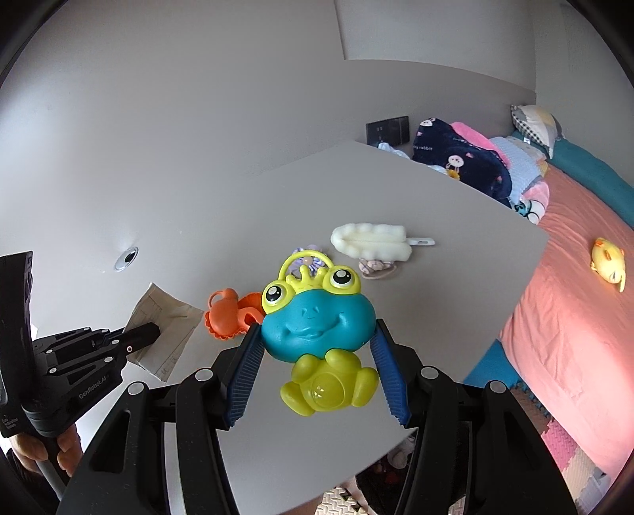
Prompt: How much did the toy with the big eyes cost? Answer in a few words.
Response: Can't tell from the photo.

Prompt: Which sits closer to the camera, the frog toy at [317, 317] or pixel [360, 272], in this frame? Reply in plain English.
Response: the frog toy at [317, 317]

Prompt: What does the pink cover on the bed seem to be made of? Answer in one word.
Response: Fabric

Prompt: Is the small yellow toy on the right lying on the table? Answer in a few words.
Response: No, it's on the bed.

